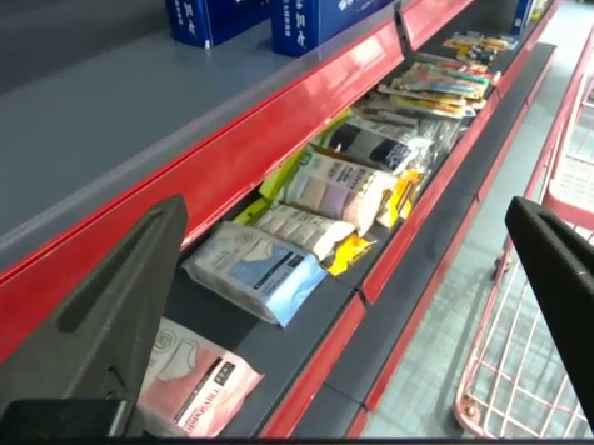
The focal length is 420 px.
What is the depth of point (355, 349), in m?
1.028
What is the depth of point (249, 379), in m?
0.542
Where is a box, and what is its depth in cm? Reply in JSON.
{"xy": [209, 18], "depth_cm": 30.4}
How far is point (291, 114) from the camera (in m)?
0.273
